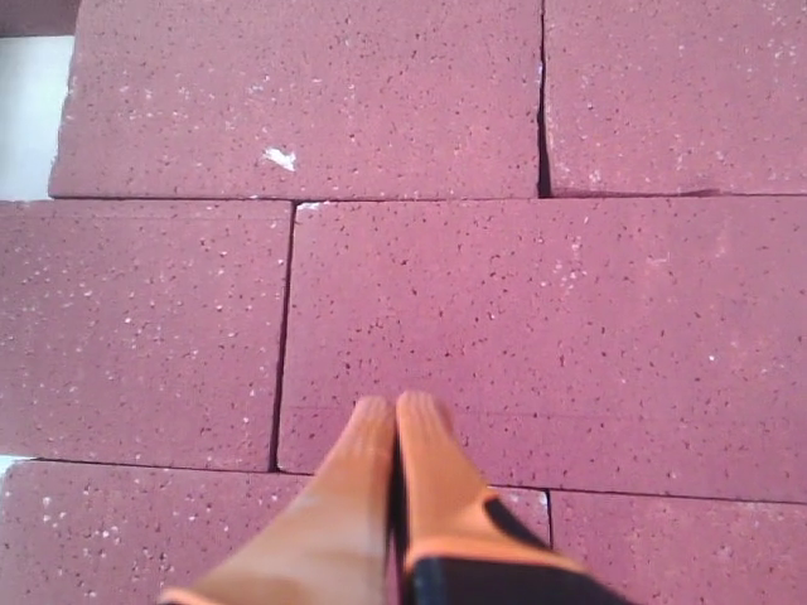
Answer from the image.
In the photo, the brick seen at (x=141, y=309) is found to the left of the gripper.
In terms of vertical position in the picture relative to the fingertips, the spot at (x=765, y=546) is further down.
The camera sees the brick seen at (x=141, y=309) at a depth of 28.6 cm.
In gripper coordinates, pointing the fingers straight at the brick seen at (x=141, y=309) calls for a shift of 11.6 cm to the left and 4.2 cm down.
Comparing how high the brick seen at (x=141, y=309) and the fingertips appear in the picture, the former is higher.
